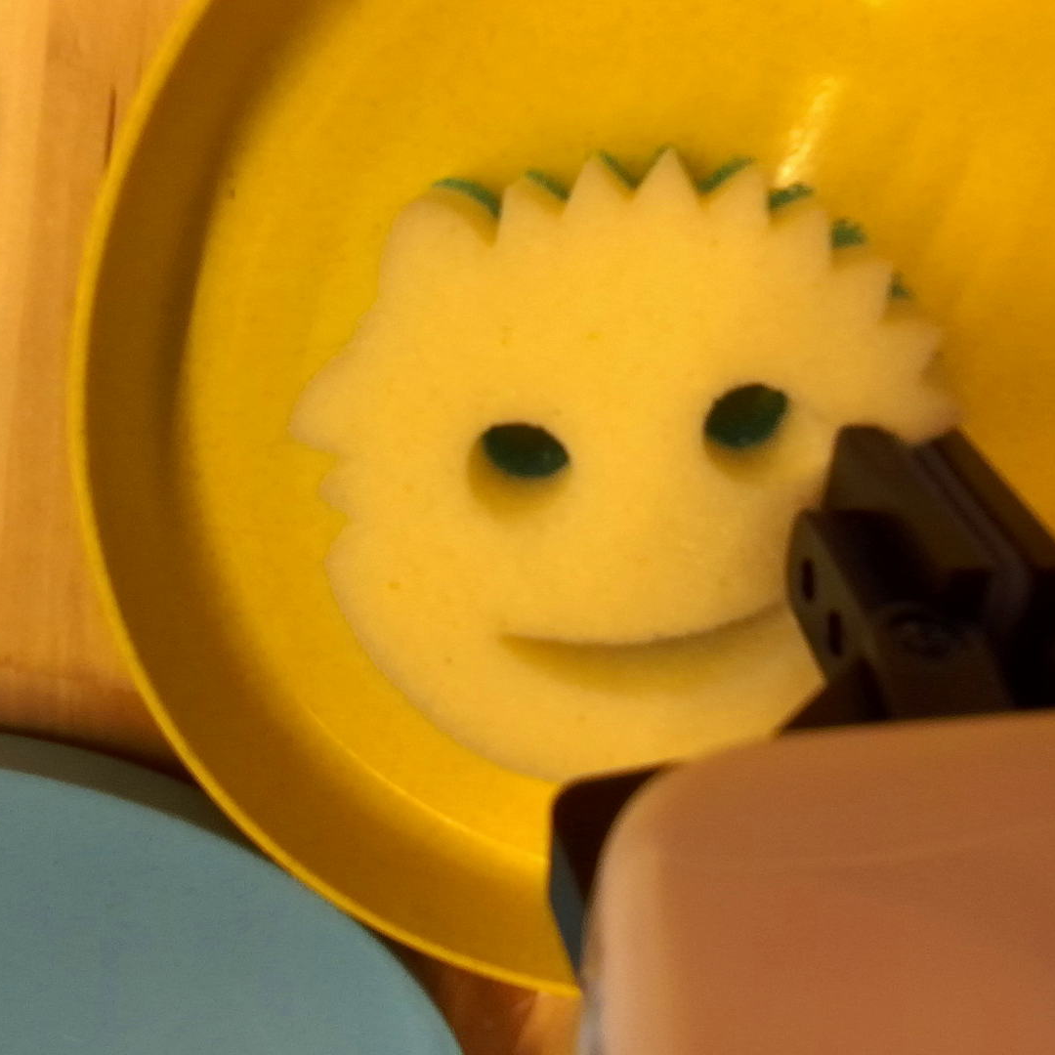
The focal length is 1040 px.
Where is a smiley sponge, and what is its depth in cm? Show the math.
Location: (587, 394)
Endpoints: (455, 736), (753, 166)
Apparent size = sqrt((753 - 455)^2 + (736 - 166)^2) = 643 px
Physical size ≈ 9.9 cm
Depth = focal length * physical size / apparent size = 1040 * 9.9 / 643 = 16.0 cm
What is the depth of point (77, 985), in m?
0.251
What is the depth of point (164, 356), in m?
0.182
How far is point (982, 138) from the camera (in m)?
0.176
